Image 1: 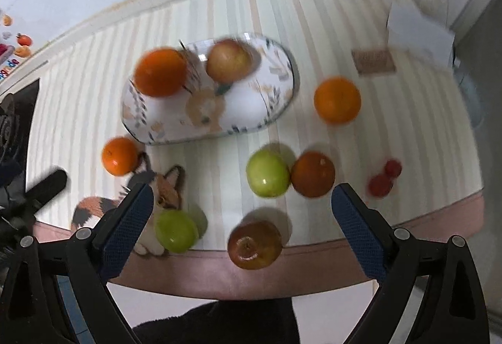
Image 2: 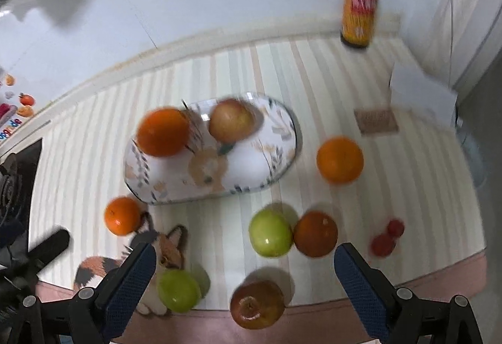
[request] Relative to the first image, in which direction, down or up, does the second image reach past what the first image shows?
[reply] Up.
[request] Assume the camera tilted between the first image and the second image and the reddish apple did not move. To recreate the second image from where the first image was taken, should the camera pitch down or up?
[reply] Up.
